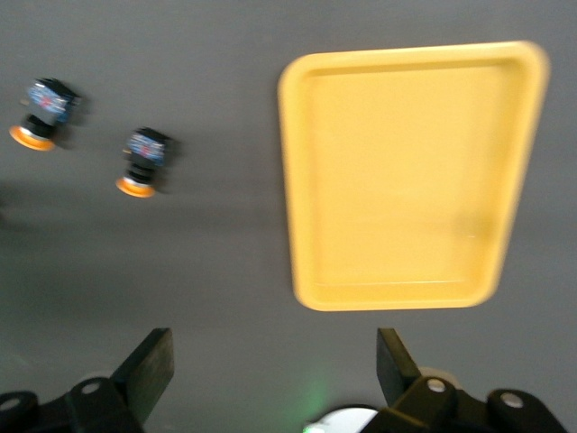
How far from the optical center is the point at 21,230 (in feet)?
1.619

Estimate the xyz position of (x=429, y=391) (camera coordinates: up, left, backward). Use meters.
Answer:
(-0.051, -0.040, -0.101)

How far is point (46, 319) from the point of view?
0.569 m

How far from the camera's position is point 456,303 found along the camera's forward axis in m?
0.482

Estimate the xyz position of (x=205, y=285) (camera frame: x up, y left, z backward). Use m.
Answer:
(-0.101, 0.129, -0.522)

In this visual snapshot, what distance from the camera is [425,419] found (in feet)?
0.284

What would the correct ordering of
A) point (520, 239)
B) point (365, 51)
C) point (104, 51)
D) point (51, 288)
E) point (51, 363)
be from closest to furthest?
point (365, 51), point (104, 51), point (520, 239), point (51, 288), point (51, 363)

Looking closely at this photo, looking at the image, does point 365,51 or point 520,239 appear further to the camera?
point 520,239

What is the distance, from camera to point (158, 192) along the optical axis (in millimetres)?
457

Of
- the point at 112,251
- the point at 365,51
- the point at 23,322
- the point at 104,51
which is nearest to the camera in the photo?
the point at 365,51

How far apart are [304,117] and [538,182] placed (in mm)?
300

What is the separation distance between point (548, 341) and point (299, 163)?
491mm

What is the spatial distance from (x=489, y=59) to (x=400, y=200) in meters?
0.178

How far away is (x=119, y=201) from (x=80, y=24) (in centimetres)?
20.8

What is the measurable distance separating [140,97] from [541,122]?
1.513 feet

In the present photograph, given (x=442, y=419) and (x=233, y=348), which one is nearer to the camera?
(x=442, y=419)

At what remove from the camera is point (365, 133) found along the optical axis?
404mm

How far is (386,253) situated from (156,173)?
0.323 metres

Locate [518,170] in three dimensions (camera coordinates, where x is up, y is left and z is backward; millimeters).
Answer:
(53, -259, -393)

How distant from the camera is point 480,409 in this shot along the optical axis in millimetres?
100

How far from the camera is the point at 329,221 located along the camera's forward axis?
0.458 m

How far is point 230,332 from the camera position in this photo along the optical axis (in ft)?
1.847

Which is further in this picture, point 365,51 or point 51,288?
point 51,288
